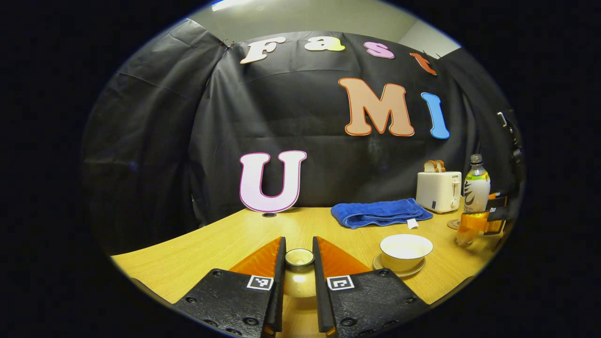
What is the range offset of the spot at (261, 164) behind the spot at (287, 215), in centimeters? A rough figure will do.
The additional distance from the camera to the spot at (261, 164), beyond the spot at (287, 215), is 13 centimetres.

Say which is nearer to the lens: the spot at (208, 109) or the teacup lid @ (299, 257).
In the comparison between the spot at (208, 109) and the teacup lid @ (299, 257), the closer to the camera is the teacup lid @ (299, 257).

Calculate the distance from the teacup lid @ (299, 257) to the spot at (261, 164). (Unit: centimeters) A rough figure will do.
The Euclidean distance from the teacup lid @ (299, 257) to the spot at (261, 164) measures 66 centimetres.

